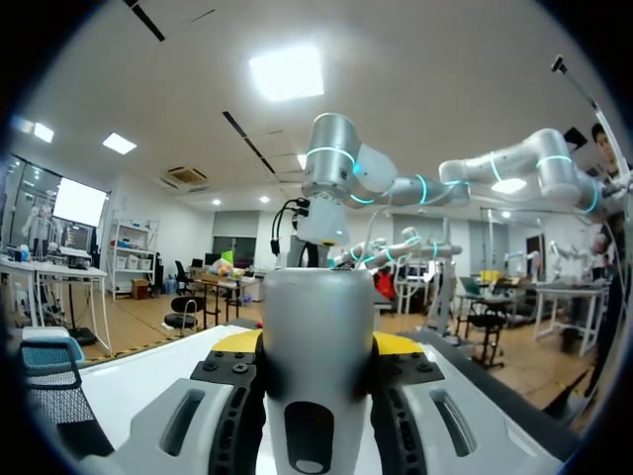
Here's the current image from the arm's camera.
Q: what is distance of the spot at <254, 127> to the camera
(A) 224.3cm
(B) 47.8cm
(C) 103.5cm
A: (A) 224.3cm
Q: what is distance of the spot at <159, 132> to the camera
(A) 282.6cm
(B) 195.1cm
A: (B) 195.1cm
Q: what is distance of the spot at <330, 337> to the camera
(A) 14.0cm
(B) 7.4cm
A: (B) 7.4cm
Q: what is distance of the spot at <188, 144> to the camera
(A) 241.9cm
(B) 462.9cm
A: (A) 241.9cm
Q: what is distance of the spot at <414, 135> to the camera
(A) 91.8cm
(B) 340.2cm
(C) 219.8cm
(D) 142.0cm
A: (C) 219.8cm
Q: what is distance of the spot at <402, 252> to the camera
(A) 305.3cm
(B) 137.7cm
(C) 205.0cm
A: (B) 137.7cm
